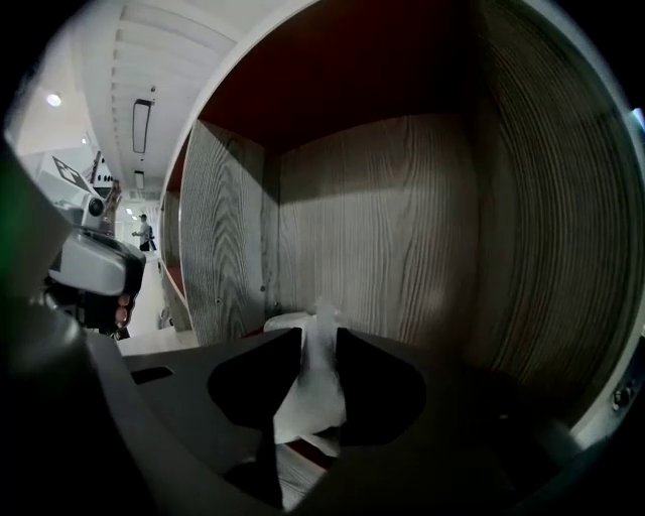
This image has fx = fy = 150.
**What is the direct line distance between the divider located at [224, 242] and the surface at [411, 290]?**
8.2 in.

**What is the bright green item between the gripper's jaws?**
It isn't green; it's white.

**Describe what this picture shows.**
A wide-angle view from a gripper shows its dark jaws at a crumpled white item inside a wood-grain shelf compartment, with a bright white room and a person in the background at left.

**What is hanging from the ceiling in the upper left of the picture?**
A rectangular light fixture

